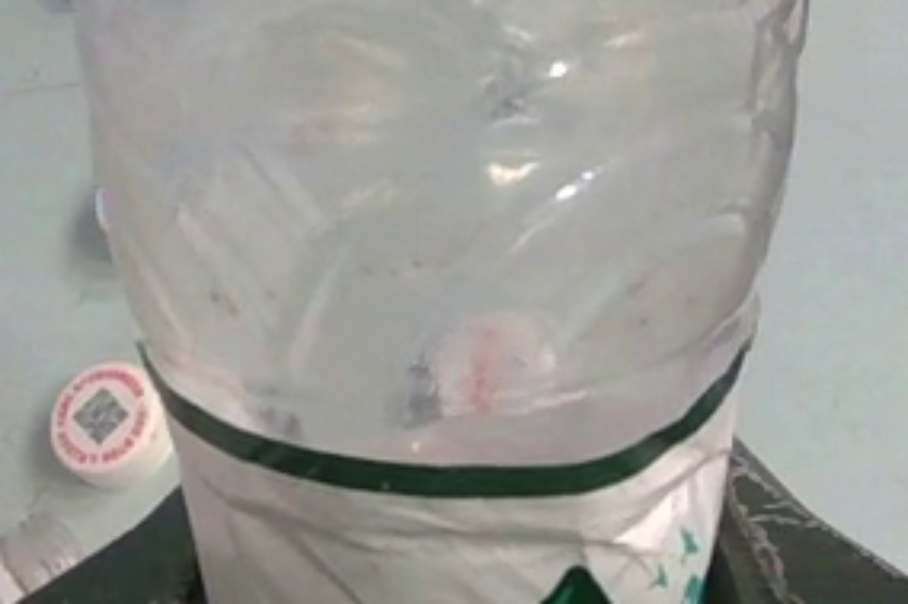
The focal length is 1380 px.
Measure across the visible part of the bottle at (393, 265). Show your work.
Actual span ~ 4.3 cm
Opposite edges: (119, 265), (756, 265)
Apparent span = 756 - 119 = 637 px
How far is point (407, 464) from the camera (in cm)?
8.2
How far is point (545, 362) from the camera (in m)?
0.08
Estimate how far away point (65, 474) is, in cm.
33.8
